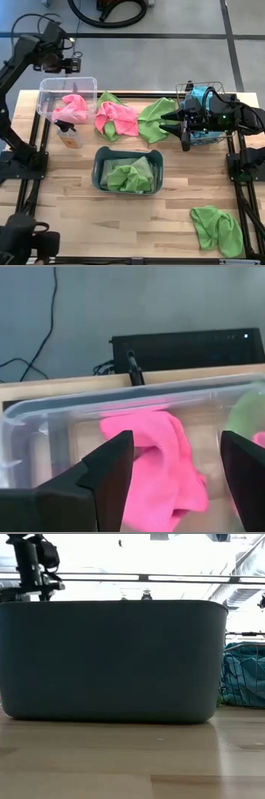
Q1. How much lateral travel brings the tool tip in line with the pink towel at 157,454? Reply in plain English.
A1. It's 12 mm left.

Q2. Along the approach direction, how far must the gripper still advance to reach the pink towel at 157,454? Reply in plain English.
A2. The pink towel at 157,454 is 156 mm ahead.

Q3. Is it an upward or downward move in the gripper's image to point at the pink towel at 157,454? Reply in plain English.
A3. It has to go down to point at the pink towel at 157,454.

